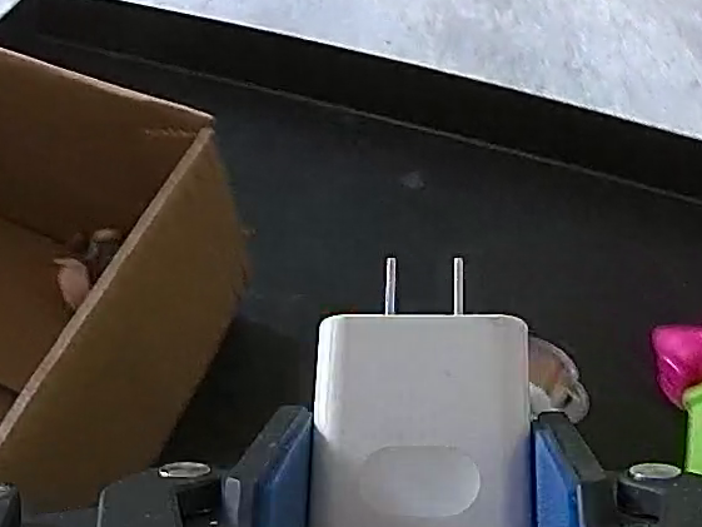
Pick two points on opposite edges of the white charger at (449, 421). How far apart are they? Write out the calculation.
True size ≈ 3.0 cm
Edges: (314, 421), (529, 421)
Size in the image = 529 - 314 = 215 px
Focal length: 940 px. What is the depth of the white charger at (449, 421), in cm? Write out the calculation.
Depth = focal length * true size / size in the image = 940 * 3.0 / 215 = 13.1 cm
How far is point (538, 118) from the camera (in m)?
0.38
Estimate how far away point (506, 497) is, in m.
0.12
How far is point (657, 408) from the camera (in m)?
0.31
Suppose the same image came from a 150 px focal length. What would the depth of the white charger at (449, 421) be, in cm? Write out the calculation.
Depth = focal length * true size / size in the image = 150 * 3.0 / 215 = 2.1 cm
